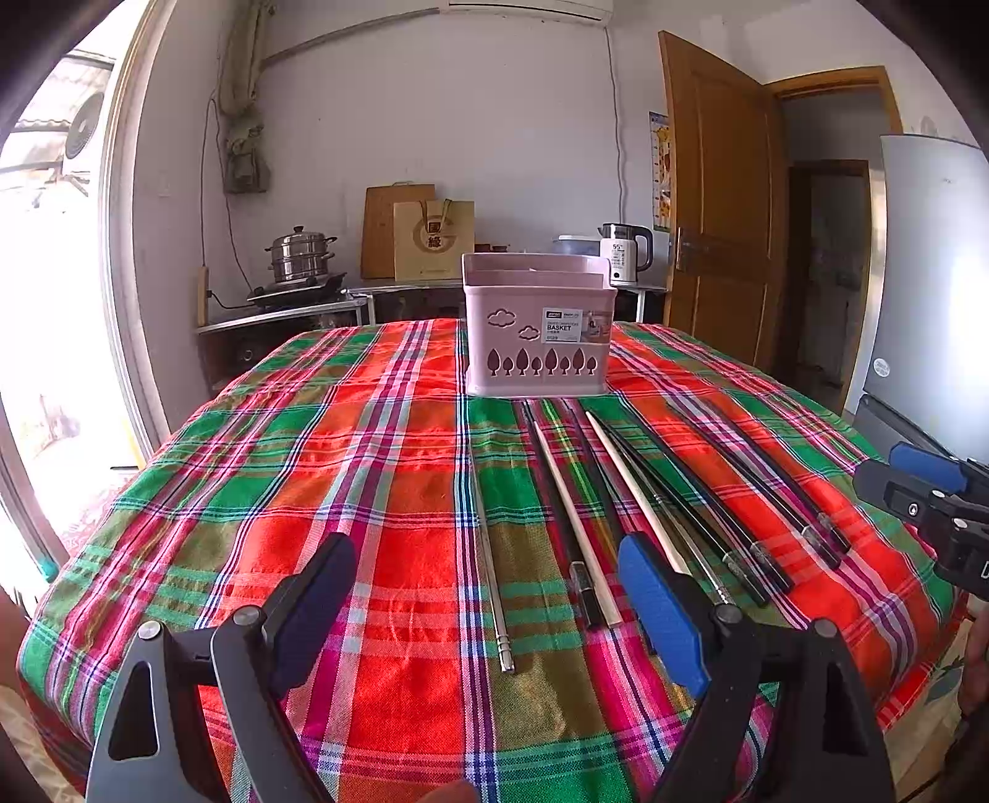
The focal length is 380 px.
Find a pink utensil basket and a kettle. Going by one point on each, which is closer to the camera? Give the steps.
Pink utensil basket: pixel (541, 313), depth ≈ 33.7 cm
Kettle: pixel (619, 246), depth ≈ 120.9 cm
Compare the depths: 33.7 < 120.9
Answer: pink utensil basket
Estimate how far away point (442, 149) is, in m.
1.35
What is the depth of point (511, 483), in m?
0.25
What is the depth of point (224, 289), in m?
1.26
